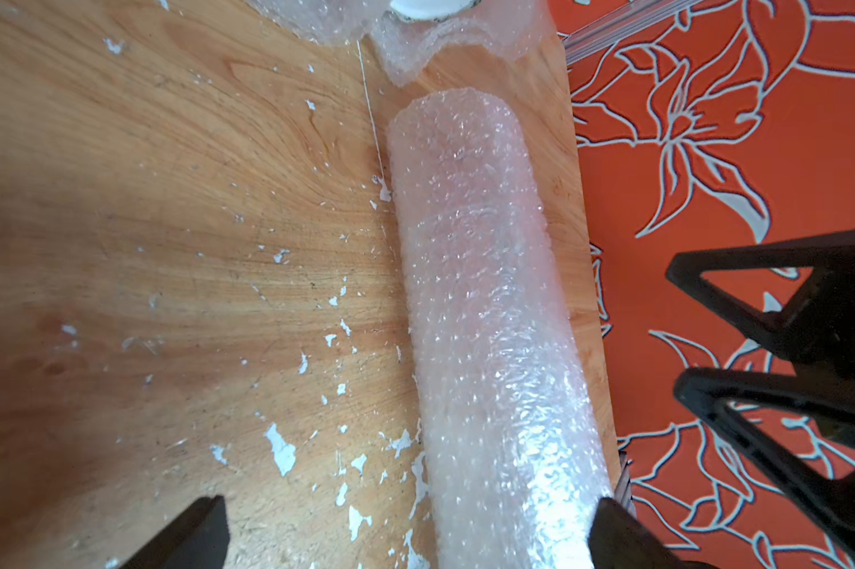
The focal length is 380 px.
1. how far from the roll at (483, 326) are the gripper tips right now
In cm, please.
11.2 cm in a straight line.
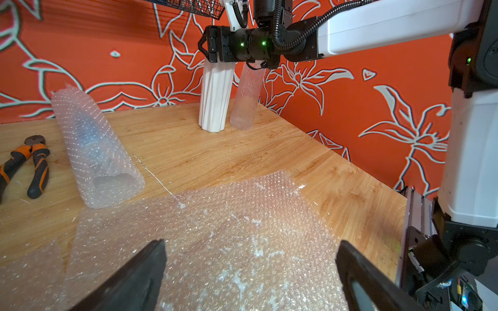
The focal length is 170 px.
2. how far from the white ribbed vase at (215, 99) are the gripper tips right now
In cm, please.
43.8 cm in a straight line.
